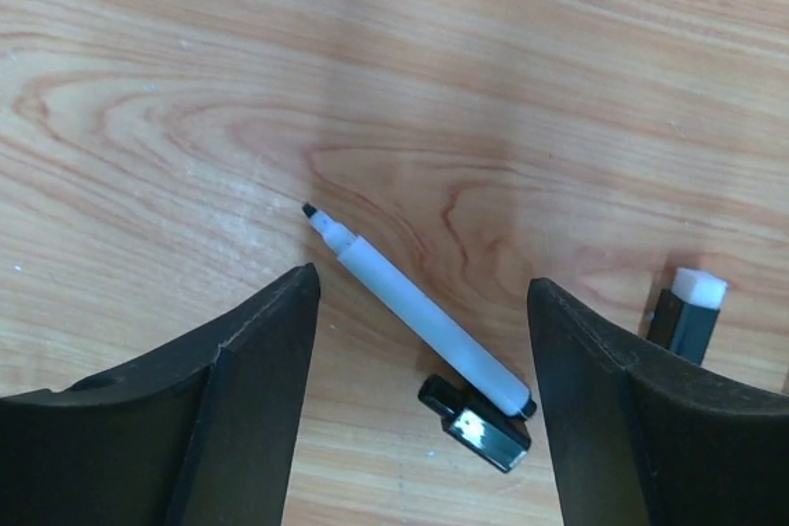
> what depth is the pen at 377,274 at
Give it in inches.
Estimated at 5.8 inches.
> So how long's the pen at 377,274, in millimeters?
Maybe 86 millimeters.
